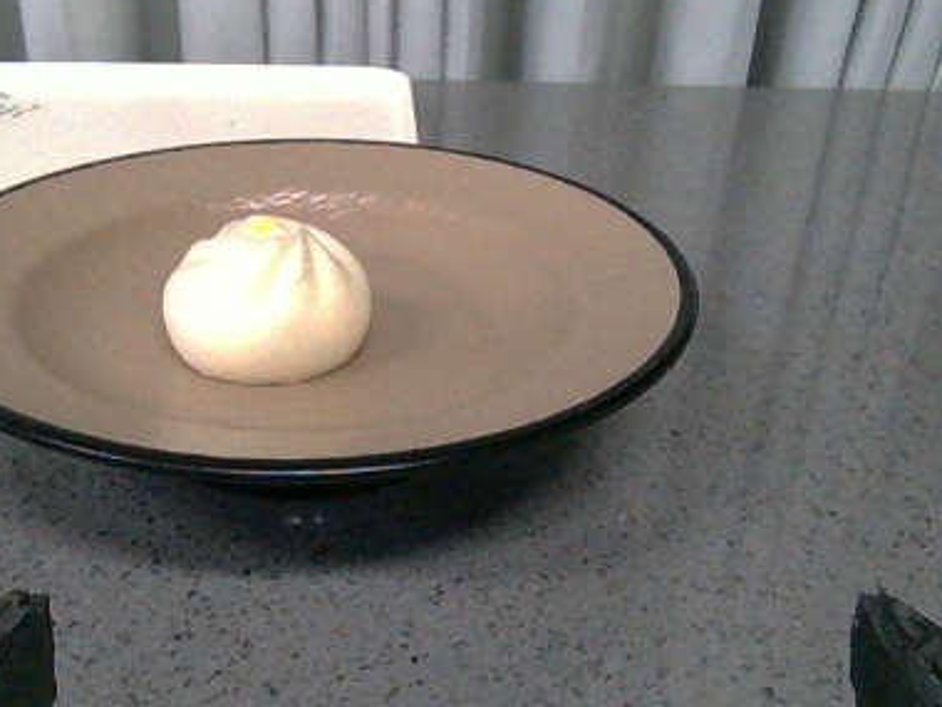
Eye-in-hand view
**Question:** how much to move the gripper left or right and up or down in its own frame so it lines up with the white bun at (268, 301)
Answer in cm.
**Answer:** 3.0 cm left / 3.7 cm down

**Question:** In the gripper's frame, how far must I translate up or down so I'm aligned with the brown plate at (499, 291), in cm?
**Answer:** 5.9 cm down

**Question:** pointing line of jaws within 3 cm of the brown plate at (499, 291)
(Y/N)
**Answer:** N

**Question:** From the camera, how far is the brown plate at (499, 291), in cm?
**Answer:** 31.7 cm

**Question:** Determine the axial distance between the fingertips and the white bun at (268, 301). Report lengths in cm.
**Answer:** 16.0 cm

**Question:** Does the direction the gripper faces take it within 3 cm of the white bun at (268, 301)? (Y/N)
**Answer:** N

